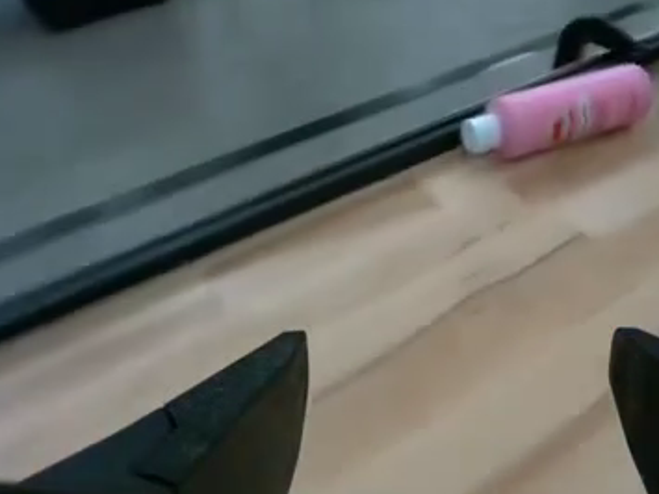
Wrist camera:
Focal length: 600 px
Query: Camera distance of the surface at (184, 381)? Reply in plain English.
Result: The z-distance from the camera to the surface at (184, 381) is 14.3 in.
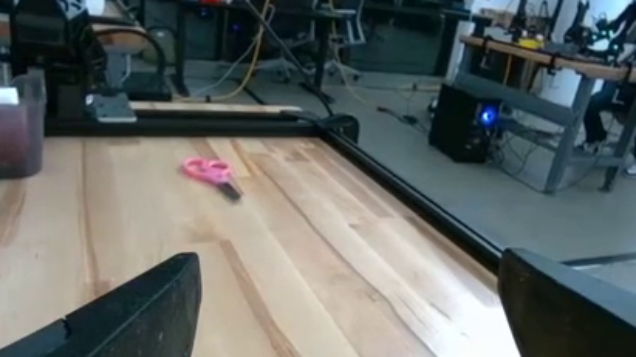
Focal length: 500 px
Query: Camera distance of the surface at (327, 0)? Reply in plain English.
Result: The z-distance from the camera to the surface at (327, 0) is 170.8 in.
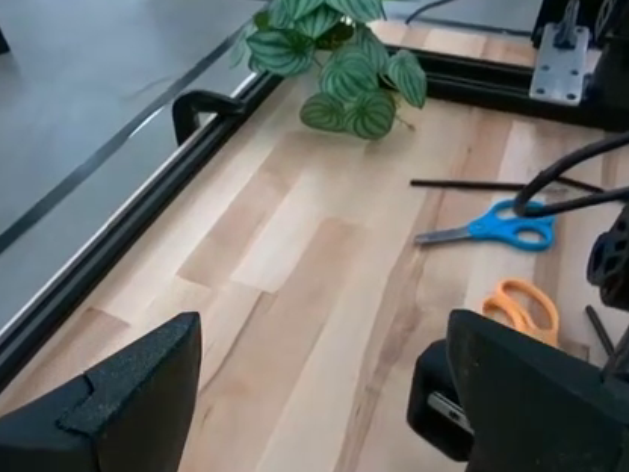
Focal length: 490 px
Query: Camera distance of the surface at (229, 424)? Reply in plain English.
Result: The z-distance from the camera to the surface at (229, 424) is 12.2 in.
